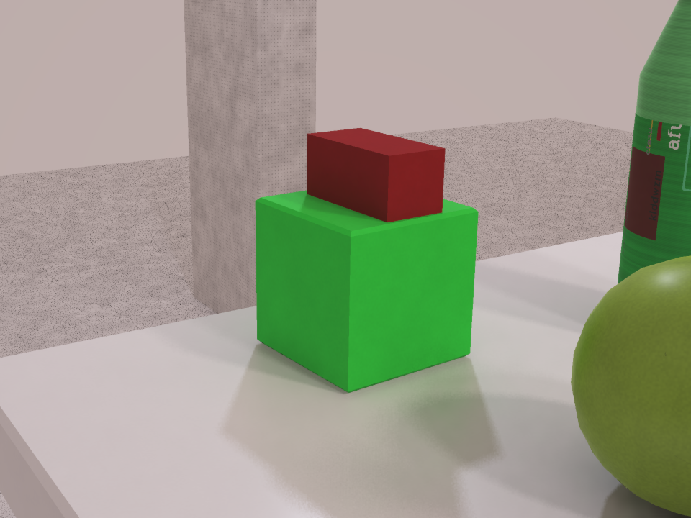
From pixel 651,360 to the block at 376,173 it is 0.107 metres.
The estimated depth of the block at 376,173 from the camera is 0.283 metres.
The vector from pixel 132,183 to pixel 279,317 has a length of 4.274 metres.
Relative to the camera, pixel 607,246 sits at a depth of 0.442 metres.
